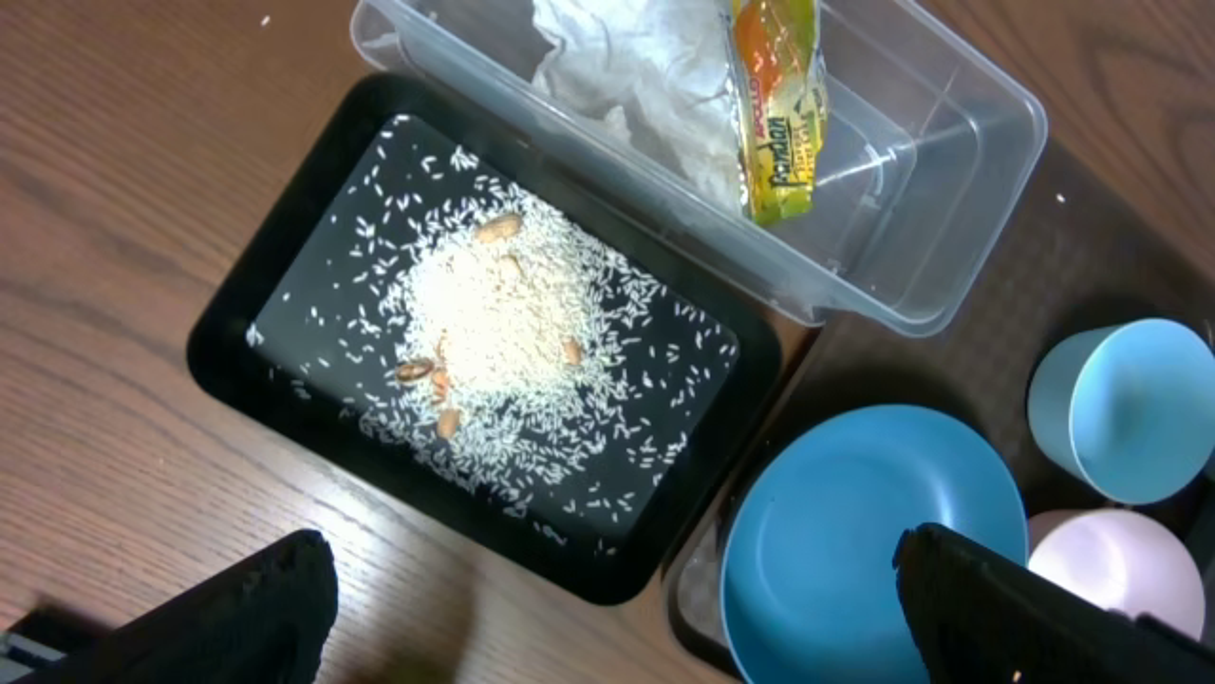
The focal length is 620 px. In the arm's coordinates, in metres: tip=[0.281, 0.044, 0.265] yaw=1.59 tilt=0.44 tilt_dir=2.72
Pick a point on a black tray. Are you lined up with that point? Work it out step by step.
Black tray: pixel (259, 386)
Where the gripper would land: (518, 374)
Offset right in the image ≈ -0.141 m
Offset up in the image ≈ -0.005 m
Image right, in the arm's axes = (cos(yaw), sin(yaw)) = (cos(1.59), sin(1.59)) = (-0.019, 1.000)
Image up, in the arm's axes = (-sin(yaw), cos(yaw)) = (-1.000, -0.019)
Move = offset right × image right + offset up × image up = -0.141 × (-0.019, 1.000) + (-0.005) × (-1.000, -0.019) = (0.008, -0.141) m
New position = tip + move = (0.281, 0.044) + (0.008, -0.141) = (0.289, -0.097) m
Length of the move = √(0.008² + (-0.141)²) = 0.141 m
Lined up (within 0.02 m)? 0.141 ≥ 0.02, so no
